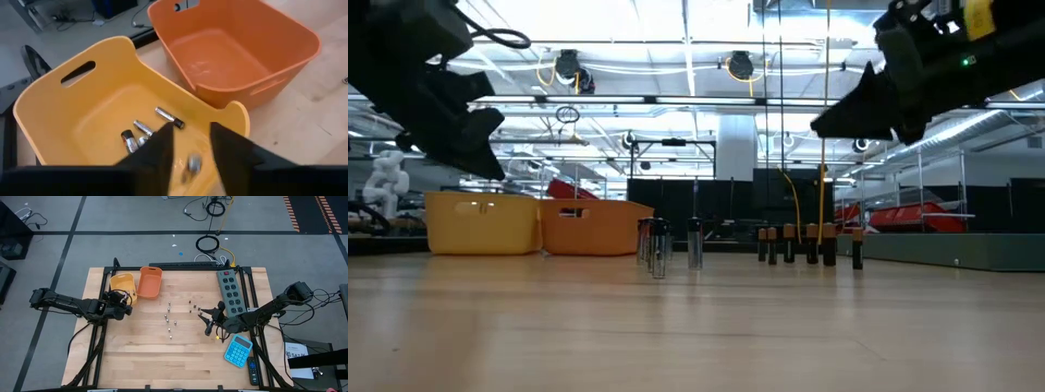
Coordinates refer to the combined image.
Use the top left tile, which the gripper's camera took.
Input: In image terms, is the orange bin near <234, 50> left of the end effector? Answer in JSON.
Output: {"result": false}
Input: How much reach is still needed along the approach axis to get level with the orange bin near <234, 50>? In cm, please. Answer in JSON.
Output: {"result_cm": 21.5}
